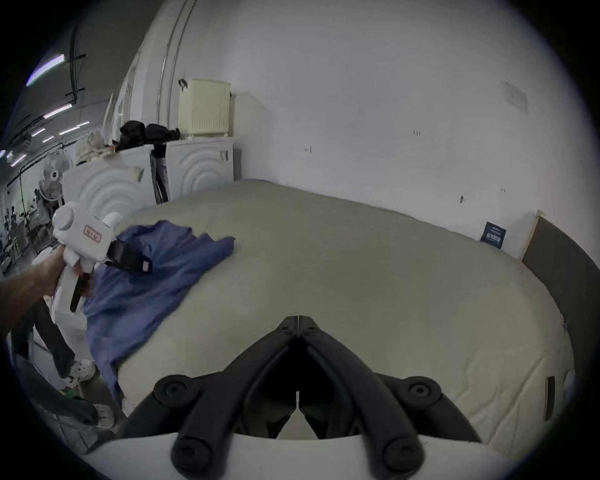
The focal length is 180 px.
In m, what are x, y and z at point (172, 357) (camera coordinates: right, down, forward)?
(-0.189, 0.174, 0.180)

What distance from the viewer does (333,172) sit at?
1.035 m

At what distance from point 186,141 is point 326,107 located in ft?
2.921

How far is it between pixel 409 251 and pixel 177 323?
2.067 feet

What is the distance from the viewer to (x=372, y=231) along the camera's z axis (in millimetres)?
612

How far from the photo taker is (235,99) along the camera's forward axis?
1155 millimetres

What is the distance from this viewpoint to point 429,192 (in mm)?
787

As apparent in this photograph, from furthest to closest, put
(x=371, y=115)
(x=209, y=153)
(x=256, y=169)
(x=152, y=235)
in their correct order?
1. (x=256, y=169)
2. (x=209, y=153)
3. (x=371, y=115)
4. (x=152, y=235)

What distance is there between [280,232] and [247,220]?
146 mm

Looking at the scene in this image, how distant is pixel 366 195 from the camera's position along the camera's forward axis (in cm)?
98.4

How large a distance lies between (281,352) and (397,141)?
3.478ft

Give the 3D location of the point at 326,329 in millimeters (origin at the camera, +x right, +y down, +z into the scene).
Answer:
(42, 143, 259)

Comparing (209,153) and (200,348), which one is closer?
(200,348)

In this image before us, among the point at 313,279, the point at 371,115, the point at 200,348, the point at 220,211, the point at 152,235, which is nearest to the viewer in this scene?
the point at 200,348

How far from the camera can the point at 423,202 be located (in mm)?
823

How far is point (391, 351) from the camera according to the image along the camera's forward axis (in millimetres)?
219

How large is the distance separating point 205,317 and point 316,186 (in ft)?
3.392

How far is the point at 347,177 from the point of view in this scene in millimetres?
1001

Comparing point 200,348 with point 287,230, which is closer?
point 200,348

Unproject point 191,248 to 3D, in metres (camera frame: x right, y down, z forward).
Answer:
(-0.286, 0.022, 0.413)

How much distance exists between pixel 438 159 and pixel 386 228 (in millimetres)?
549

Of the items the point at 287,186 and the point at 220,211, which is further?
the point at 287,186

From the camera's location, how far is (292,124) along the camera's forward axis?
1.033 metres
